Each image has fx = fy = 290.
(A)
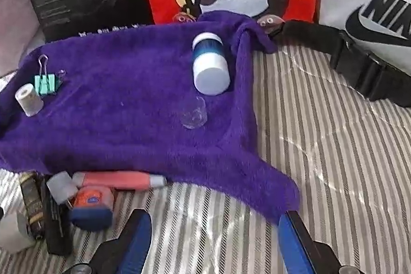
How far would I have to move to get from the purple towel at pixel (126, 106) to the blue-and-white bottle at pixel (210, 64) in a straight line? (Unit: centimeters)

10.4

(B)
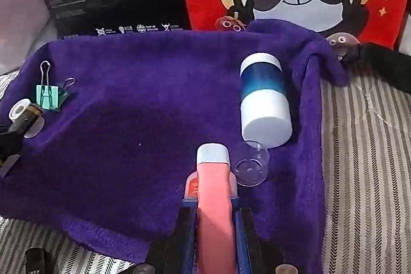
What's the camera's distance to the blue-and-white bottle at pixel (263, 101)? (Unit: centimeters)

19.4

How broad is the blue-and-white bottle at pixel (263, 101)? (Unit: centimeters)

3.4

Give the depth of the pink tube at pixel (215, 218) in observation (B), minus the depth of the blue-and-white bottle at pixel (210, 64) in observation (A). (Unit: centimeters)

-15.8

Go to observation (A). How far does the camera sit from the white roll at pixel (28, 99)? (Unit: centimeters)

30.4

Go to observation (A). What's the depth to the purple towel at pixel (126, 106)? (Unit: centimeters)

30.2

